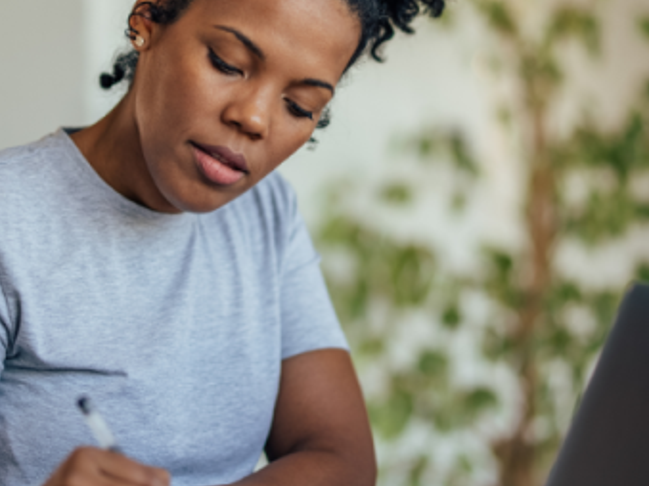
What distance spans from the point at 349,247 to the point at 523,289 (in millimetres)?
518

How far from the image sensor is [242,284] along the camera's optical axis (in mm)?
1410

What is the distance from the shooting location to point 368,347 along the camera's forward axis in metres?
2.98

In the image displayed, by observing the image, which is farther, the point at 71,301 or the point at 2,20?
the point at 2,20

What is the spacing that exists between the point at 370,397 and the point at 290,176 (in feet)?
1.83

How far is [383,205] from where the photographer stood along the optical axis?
10.5 feet

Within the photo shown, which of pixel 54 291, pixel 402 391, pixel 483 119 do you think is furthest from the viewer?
pixel 483 119

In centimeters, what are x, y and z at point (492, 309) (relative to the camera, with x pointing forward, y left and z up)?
(352, -42, -16)

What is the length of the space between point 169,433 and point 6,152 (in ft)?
0.98

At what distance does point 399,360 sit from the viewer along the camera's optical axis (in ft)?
10.7

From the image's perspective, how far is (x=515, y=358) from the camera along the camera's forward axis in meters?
3.20

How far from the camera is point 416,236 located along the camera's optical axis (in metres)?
3.33

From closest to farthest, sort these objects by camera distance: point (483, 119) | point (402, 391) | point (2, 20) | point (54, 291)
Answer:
point (54, 291) → point (2, 20) → point (402, 391) → point (483, 119)

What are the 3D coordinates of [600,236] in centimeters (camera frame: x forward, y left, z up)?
(318, -62, 2)

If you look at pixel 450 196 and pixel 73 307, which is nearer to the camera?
pixel 73 307

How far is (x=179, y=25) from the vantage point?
1.23m

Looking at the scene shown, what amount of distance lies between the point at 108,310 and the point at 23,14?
4.29 feet

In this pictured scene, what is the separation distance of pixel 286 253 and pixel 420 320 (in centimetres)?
188

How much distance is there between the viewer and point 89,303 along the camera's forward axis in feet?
4.15

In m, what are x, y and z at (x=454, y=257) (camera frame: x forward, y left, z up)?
(3.50, -0.32, -0.04)

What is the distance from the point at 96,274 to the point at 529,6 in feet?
8.22

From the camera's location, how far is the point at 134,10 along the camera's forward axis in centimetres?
131

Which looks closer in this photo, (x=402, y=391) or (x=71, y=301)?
(x=71, y=301)
